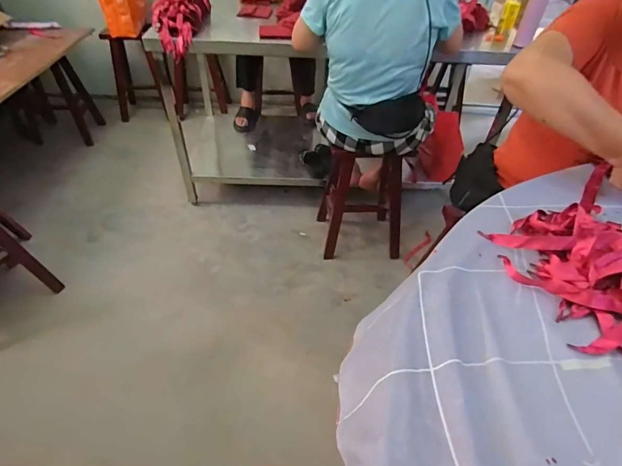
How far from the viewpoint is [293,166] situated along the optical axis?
2613mm

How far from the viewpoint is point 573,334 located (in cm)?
46.5

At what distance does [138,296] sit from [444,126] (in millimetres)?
1656

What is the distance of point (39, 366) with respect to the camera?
123.3cm

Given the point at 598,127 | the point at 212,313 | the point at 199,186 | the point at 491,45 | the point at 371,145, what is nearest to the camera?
the point at 598,127

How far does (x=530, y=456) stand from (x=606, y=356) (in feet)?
0.605

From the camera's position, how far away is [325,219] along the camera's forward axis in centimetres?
189.8

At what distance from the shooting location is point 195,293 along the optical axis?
5.303ft

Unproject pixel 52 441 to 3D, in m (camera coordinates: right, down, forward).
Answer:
(-0.811, 0.655, 1.103)

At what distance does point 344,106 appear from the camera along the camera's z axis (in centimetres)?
132.0

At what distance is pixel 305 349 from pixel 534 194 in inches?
38.72

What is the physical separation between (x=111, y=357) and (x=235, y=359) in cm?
45.6

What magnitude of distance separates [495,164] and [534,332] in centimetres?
65.5

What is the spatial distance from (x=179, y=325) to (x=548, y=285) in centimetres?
136.3

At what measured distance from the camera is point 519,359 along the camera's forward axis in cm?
43.6

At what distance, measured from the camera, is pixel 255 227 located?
189.5 cm

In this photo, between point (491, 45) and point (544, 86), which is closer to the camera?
point (544, 86)

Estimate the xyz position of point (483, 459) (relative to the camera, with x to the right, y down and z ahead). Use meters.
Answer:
(0.165, 0.218, 0.341)

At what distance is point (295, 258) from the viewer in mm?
1741

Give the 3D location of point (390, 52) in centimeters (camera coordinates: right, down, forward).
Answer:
(24.0, -54.4, 117.8)

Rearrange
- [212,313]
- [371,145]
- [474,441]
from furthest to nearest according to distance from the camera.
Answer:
[212,313], [371,145], [474,441]

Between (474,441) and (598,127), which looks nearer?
(474,441)

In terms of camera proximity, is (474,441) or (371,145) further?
(371,145)
